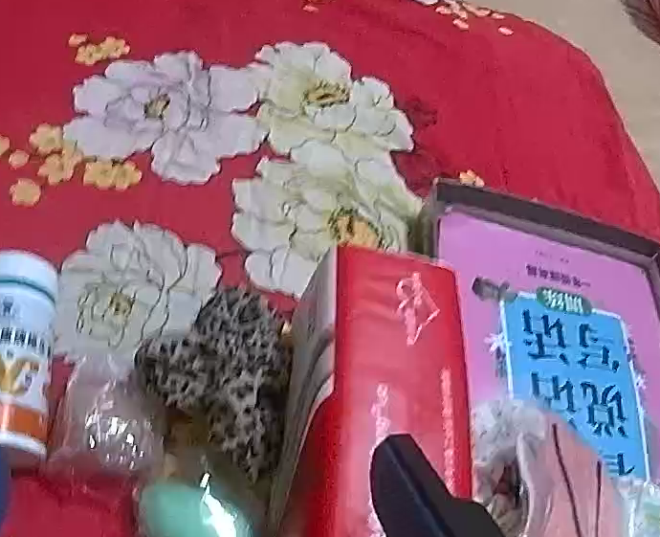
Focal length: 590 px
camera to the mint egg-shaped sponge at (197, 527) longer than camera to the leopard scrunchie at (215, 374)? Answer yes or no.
no

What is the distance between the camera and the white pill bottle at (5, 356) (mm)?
Maybe 248 millimetres.

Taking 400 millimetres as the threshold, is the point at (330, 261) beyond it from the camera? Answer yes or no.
no

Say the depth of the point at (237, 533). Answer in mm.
The camera is 236 millimetres from the point at (237, 533).

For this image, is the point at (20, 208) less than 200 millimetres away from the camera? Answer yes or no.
no

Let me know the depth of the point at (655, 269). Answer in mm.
456 millimetres.

